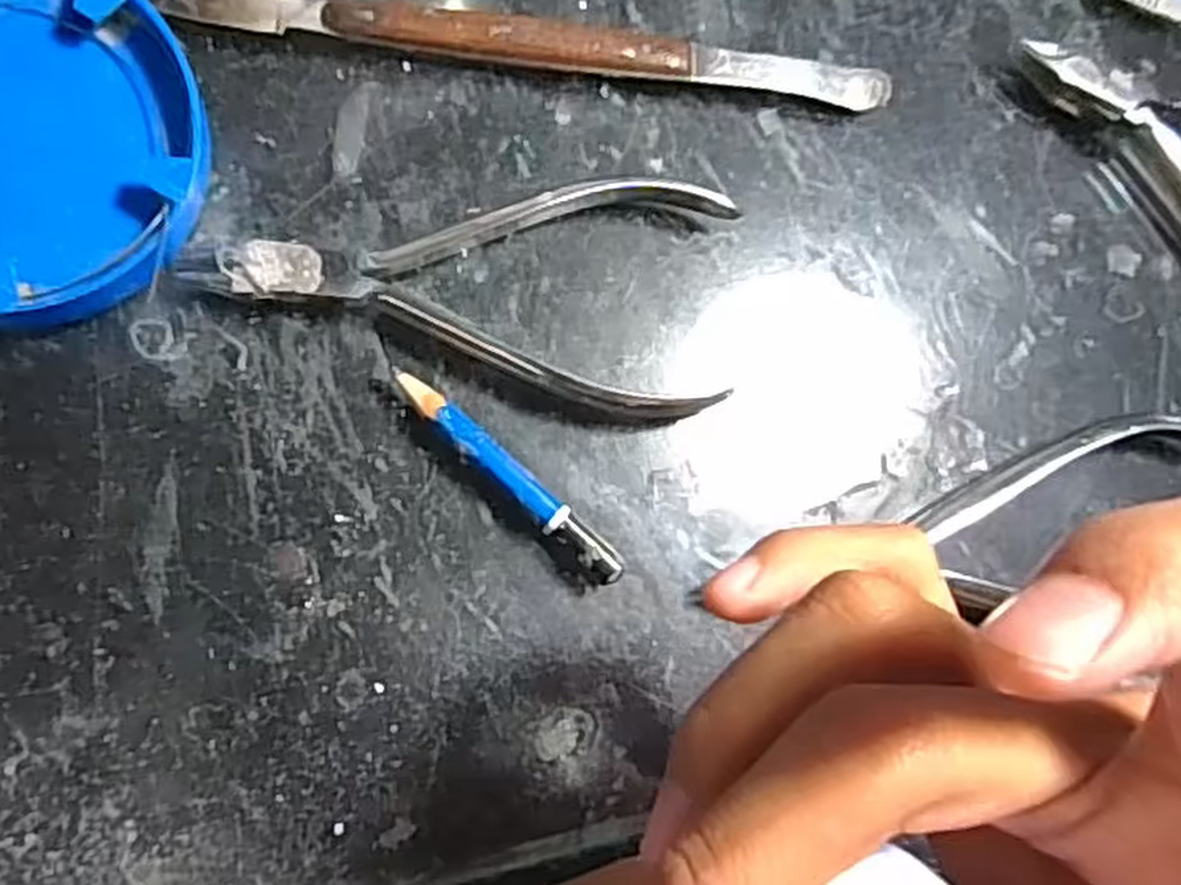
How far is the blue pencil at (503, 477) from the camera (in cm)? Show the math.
Edges: (392, 365), (615, 584)
Actual size parallel to the image plane ≈ 7.1 cm
Apparent size = √((615 - 392)² + (584 - 365)²) = 313 px
Focal length ≈ 970 px
Distance from the camera = focal length × actual size / apparent size = 970 × 7.1 / 313 = 22.0 cm
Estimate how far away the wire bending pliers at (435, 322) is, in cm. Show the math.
Edges: (173, 268), (730, 393)
Actual size parallel to the image plane ≈ 12.9 cm
Apparent size = √((730 - 173)² + (393 - 268)²) = 571 px
Distance from the camera = focal length × actual size / apparent size = 970 × 12.9 / 571 = 21.9 cm
